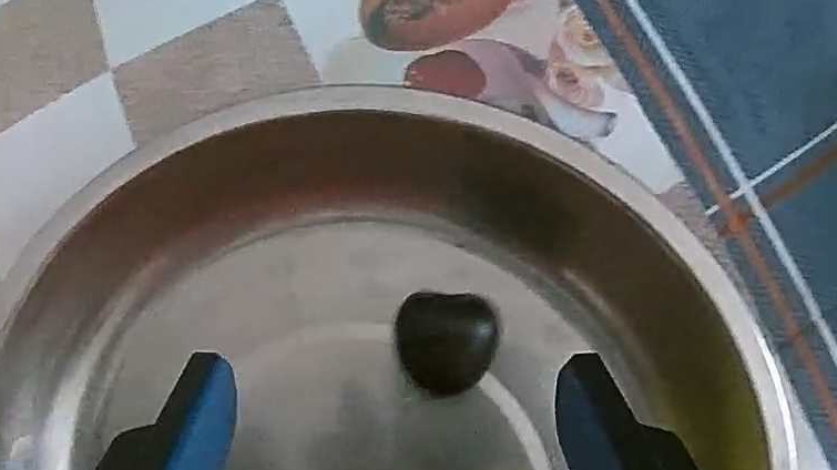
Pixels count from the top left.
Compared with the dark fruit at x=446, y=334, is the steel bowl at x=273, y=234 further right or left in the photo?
Left

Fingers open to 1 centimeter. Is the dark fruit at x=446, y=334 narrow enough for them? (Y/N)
N

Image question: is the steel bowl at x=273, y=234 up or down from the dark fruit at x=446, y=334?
Up

